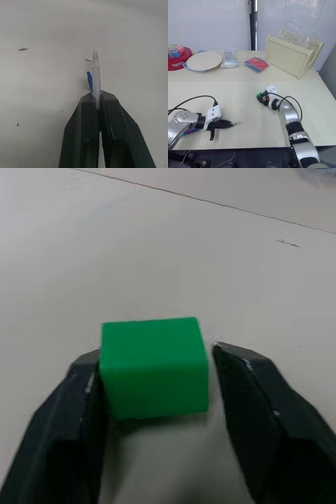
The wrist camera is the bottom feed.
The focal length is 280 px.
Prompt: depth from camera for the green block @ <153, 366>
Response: 0.074 m.

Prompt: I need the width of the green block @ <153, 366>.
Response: 0.030 m.

